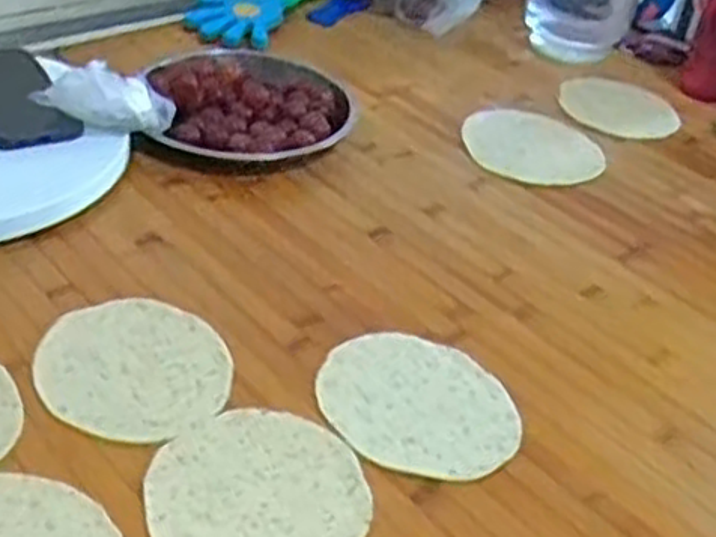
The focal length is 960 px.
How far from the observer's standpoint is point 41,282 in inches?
28.06

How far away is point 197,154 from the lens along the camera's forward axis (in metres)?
0.87

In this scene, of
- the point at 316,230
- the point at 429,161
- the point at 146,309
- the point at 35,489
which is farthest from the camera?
the point at 429,161

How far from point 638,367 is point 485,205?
22.5cm

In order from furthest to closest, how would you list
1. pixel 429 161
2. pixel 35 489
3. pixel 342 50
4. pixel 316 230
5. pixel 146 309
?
1. pixel 342 50
2. pixel 429 161
3. pixel 316 230
4. pixel 146 309
5. pixel 35 489

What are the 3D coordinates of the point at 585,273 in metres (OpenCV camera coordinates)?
(0.187, 0.004, 0.801)

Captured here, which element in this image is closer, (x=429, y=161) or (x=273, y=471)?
(x=273, y=471)

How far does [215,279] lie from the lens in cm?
74.5

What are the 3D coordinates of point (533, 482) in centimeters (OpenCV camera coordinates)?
(11.0, 13.5, 61.5)

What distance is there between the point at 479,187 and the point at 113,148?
0.34 m

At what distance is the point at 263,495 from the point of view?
0.57 meters

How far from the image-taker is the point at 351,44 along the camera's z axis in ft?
3.72

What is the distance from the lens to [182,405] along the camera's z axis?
0.62m

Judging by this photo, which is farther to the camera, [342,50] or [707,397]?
[342,50]

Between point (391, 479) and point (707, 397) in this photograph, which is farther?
point (707, 397)

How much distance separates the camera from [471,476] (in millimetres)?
605

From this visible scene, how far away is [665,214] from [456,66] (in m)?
0.34

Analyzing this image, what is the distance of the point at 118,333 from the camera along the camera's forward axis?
67.1cm

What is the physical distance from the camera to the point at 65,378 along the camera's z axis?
0.63 metres

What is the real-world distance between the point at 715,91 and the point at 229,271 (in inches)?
28.38

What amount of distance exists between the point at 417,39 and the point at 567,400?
604mm

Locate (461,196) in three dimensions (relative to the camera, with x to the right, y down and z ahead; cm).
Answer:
(9.4, -6.6, 89.0)

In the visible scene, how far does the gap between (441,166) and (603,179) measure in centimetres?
15.9
